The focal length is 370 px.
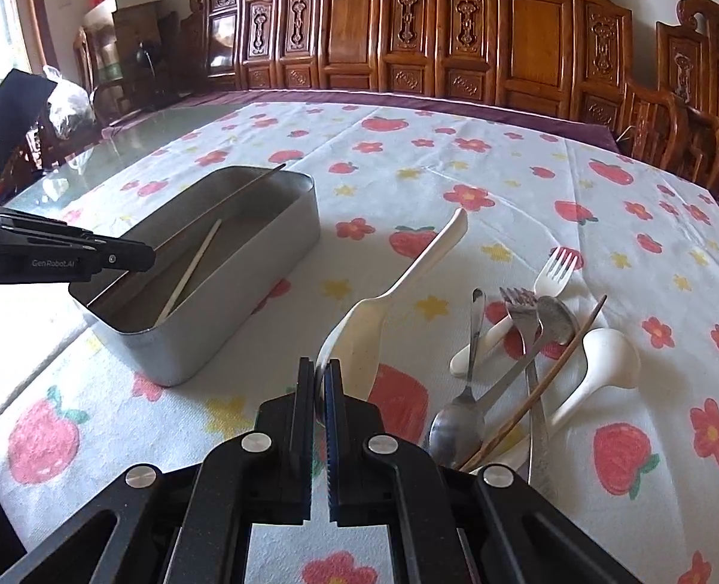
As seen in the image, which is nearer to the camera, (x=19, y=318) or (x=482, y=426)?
(x=482, y=426)

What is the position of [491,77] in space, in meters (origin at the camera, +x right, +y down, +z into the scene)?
(0.472, -0.718, 1.044)

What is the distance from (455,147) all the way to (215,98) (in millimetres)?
1368

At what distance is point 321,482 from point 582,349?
0.639 feet

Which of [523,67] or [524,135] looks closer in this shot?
[524,135]

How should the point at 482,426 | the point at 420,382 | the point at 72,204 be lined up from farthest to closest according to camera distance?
1. the point at 72,204
2. the point at 420,382
3. the point at 482,426

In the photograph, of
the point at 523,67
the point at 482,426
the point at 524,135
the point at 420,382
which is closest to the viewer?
the point at 482,426

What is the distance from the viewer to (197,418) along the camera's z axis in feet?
0.653

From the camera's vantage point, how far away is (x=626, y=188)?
407 millimetres

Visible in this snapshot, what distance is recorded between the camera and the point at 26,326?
0.829 feet

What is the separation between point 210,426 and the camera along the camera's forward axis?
196mm

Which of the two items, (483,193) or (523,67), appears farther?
(523,67)

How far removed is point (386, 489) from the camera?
0.072 metres

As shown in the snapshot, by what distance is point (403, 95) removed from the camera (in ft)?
3.781

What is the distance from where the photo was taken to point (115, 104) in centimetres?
134.0

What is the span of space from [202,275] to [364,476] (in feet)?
0.876

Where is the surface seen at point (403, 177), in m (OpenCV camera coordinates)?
(0.054, -0.134, 0.418)

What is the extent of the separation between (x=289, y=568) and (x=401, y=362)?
0.456 ft

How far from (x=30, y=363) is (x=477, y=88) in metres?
1.351

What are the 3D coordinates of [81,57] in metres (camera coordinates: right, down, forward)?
(-1.506, -1.319, 1.289)

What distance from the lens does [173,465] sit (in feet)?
0.572

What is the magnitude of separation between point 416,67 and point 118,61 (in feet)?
4.956

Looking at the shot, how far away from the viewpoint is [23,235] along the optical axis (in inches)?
4.81
